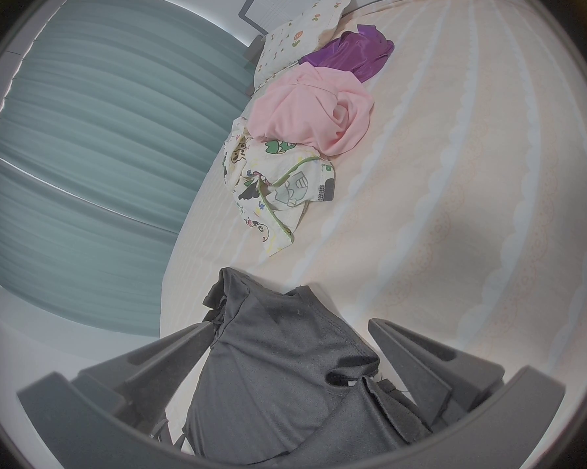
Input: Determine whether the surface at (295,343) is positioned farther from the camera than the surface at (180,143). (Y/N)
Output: N
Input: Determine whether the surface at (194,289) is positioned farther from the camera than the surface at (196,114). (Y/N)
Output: N
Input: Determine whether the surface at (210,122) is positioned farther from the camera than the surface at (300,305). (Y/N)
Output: Y
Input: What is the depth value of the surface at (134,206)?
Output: 1058 millimetres
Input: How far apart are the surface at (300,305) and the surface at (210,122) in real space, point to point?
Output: 1526 millimetres
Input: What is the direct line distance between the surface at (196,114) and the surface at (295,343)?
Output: 1563 millimetres
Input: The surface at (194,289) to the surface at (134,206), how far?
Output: 1254 millimetres
